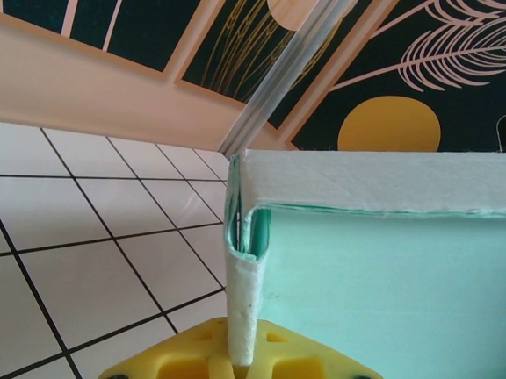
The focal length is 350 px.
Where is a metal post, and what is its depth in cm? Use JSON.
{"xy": [289, 74], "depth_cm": 72.7}
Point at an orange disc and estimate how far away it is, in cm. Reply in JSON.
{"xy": [389, 125], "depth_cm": 63.8}
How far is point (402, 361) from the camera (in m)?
0.13
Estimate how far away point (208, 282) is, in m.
0.41
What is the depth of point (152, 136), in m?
0.64
